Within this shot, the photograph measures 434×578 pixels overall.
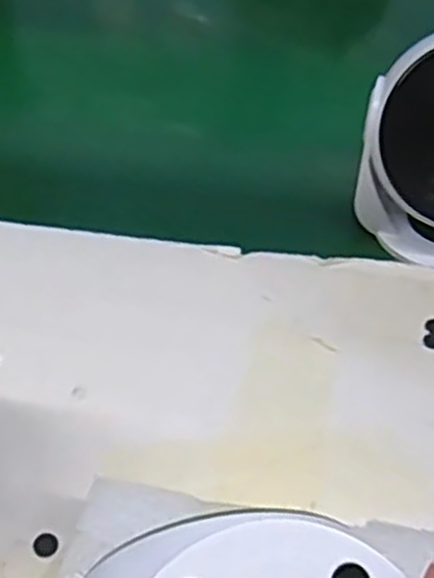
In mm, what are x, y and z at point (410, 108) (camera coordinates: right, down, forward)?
(99, -93, 400)

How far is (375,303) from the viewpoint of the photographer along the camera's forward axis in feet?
1.379

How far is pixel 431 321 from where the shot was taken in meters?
0.412

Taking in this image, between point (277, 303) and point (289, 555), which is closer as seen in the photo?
point (289, 555)

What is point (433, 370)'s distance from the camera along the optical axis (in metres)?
0.393

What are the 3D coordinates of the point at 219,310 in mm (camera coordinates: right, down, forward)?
(1, 12, 418)

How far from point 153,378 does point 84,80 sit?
3.619 feet

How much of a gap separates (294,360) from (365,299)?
5.7cm

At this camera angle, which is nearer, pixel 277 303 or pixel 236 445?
pixel 236 445

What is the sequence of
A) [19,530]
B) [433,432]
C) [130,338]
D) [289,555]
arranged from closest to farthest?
[289,555]
[19,530]
[433,432]
[130,338]

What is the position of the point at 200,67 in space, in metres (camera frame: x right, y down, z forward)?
(-0.029, -0.390, 1.362)

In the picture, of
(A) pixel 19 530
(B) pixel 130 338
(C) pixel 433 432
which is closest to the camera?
(A) pixel 19 530

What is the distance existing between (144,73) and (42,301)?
3.339 ft

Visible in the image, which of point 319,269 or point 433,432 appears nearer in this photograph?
point 433,432

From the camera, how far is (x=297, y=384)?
0.387 m

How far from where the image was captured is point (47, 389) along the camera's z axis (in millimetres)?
388

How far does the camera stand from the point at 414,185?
1.348ft

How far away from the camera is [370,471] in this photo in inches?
13.81

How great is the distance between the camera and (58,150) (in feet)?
4.807

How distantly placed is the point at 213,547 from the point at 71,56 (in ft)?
4.221

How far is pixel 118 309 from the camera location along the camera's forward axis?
0.420 metres

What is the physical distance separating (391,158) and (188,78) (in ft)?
3.358

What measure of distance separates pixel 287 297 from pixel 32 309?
0.140m
